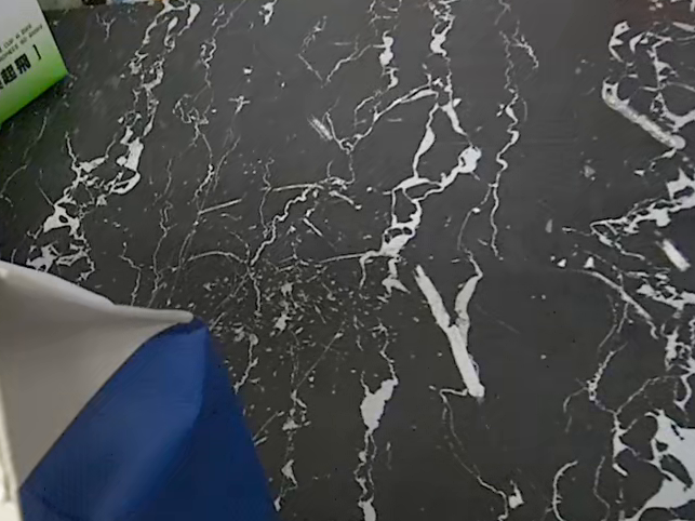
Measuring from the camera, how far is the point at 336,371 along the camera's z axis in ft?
1.22

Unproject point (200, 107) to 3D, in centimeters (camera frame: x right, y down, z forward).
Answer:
(-10.7, -9.9, 50.8)

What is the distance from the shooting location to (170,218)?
445 mm

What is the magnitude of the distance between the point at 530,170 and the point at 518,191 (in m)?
0.02

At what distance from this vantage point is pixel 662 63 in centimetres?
48.8

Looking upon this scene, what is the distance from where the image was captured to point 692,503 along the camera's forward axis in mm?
326

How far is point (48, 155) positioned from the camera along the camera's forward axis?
49.5 centimetres

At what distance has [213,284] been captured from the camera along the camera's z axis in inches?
16.16

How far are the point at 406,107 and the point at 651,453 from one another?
0.786 ft

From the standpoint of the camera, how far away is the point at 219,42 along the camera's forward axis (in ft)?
1.82

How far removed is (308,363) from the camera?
14.75 inches

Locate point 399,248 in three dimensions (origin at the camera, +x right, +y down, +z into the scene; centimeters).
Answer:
(2.2, -0.5, 41.7)

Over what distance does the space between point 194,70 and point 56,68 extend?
0.358ft

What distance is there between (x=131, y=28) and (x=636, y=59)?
355 mm

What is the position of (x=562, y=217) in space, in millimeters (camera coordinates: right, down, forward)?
(103, -18, 421)

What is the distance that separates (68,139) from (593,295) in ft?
1.15

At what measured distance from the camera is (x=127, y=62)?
0.55 meters
